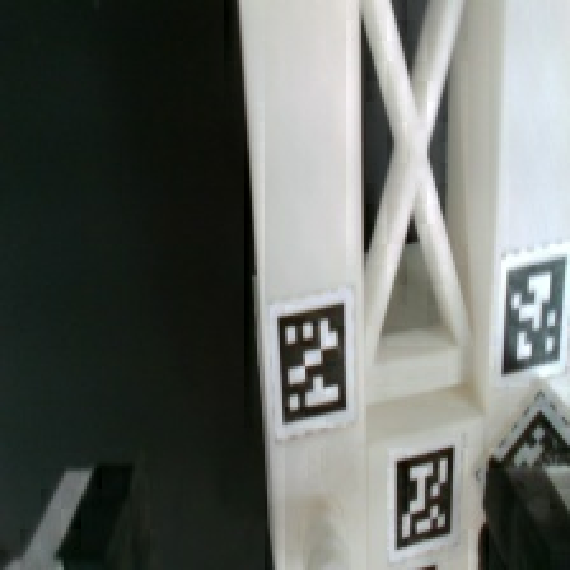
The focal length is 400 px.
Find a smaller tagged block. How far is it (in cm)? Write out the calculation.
Pixel: (311, 339)
Opposite edges: (270, 364), (352, 362)
Apparent size = √((352 - 270)² + (364 - 362)²) = 82 px
True size ≈ 2.6 cm
Distance from the camera = focal length · true size / apparent size = 400 · 2.6 / 82 = 12.7 cm
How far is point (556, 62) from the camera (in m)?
0.117
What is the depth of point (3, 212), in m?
0.188
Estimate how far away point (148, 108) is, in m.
0.187
